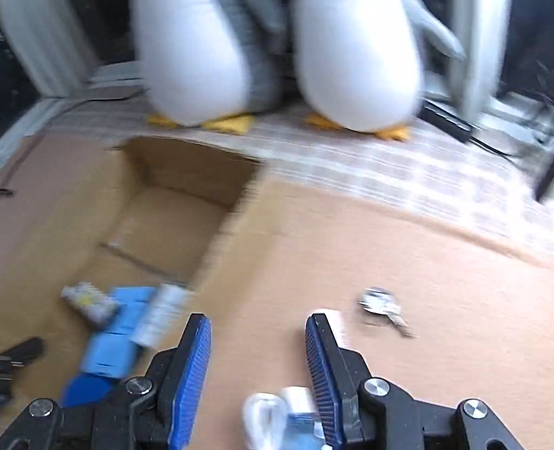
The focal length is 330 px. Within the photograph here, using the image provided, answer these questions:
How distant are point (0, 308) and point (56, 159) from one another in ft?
0.971

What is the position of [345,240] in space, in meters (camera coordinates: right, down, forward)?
(0.052, 0.011, 0.248)

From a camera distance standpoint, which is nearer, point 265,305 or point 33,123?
point 265,305

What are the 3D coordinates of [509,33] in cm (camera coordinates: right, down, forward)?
(24.2, -19.8, 23.9)

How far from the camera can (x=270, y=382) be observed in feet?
0.635

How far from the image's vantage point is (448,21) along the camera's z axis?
0.869 feet

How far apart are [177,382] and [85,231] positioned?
9.82 inches

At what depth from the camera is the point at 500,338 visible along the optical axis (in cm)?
17.8

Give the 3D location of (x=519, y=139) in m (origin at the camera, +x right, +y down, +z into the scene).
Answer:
(0.260, -0.093, 0.281)

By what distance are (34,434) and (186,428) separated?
0.126ft

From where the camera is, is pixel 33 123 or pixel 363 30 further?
pixel 33 123

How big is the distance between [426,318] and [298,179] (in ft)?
0.530

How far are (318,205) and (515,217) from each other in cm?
17.4

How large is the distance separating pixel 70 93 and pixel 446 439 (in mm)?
784

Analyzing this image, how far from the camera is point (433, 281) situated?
0.703 feet

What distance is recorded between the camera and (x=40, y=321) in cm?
23.9

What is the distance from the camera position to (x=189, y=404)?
2.98 inches

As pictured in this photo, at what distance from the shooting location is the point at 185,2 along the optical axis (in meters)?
0.260

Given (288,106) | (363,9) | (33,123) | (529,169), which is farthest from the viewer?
(33,123)

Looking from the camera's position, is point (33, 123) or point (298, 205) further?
point (33, 123)

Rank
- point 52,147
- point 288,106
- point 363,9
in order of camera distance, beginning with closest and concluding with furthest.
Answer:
point 363,9 → point 288,106 → point 52,147

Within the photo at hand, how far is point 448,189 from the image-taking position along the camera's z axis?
0.262 metres

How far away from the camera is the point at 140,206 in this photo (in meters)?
0.303
